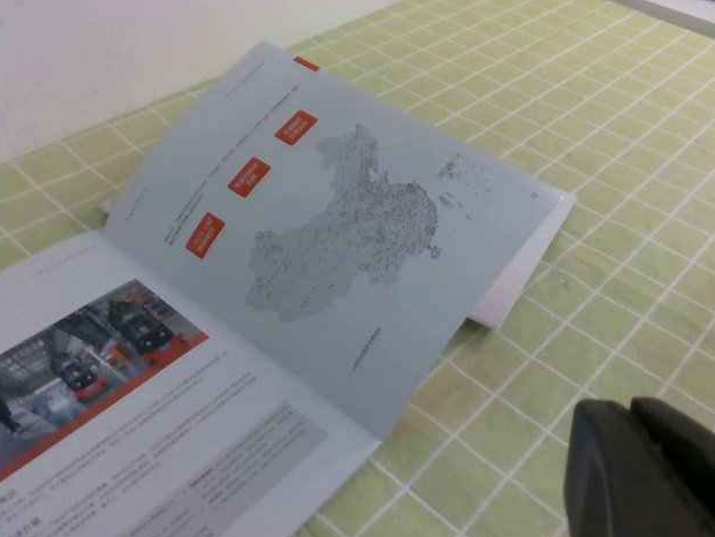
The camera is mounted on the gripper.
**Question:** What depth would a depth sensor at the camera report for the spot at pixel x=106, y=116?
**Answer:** The camera is 67.4 centimetres from the spot at pixel x=106, y=116.

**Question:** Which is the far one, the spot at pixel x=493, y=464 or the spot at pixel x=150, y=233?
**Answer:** The spot at pixel x=150, y=233 is deeper.

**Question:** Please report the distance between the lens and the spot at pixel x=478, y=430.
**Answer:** Maybe 43.5 centimetres.

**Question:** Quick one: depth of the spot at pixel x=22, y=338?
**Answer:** The spot at pixel x=22, y=338 sits about 46.7 centimetres away.

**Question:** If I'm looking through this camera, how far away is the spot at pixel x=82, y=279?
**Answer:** Roughly 51.1 centimetres from the viewpoint.

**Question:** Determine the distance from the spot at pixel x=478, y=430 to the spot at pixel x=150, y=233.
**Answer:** Close to 28.7 centimetres.

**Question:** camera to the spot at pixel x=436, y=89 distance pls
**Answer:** Approximately 78.9 centimetres.

